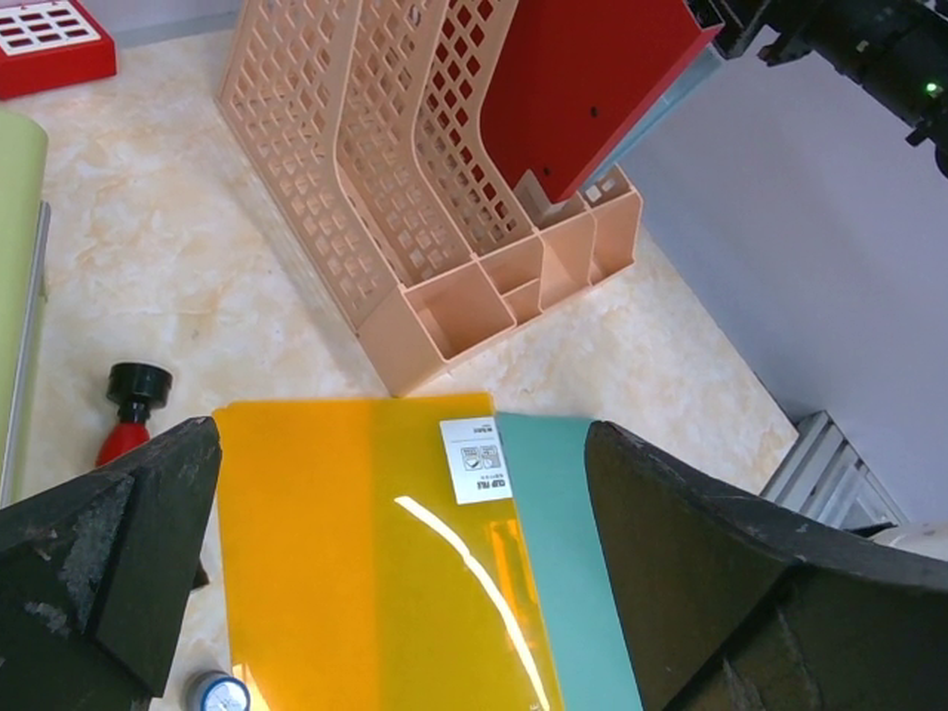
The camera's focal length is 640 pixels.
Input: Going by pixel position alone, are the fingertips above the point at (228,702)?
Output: Yes.
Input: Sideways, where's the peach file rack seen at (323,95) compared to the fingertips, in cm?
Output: Left 5.5 centimetres.
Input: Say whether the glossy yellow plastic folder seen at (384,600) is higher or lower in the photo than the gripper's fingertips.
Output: Lower.
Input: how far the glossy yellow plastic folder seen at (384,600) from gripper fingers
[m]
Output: Approx. 0.364 metres.
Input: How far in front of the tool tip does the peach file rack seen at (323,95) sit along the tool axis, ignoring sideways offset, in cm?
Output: Approx. 37.0 centimetres.
